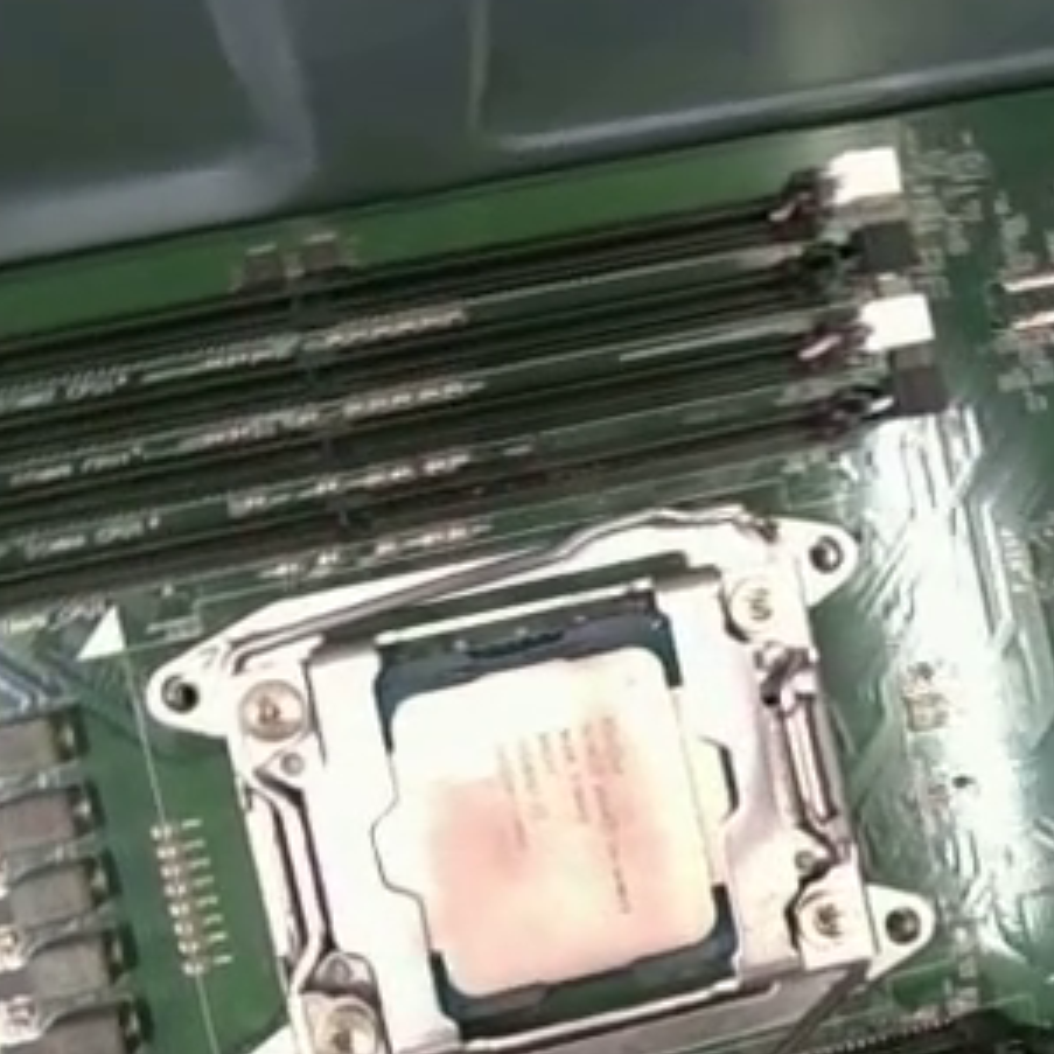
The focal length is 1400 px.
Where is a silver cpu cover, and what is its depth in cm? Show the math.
Position in the image: (544, 803)
Edges: (259, 883), (830, 745)
Apparent size = sqrt((830 - 259)^2 + (883 - 745)^2) = 587 px
Real size: about 8.2 cm
Depth = focal length * real size / apparent size = 1400 * 8.2 / 587 = 19.6 cm
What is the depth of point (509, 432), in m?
0.20
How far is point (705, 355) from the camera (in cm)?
20.0
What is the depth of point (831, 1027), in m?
0.20
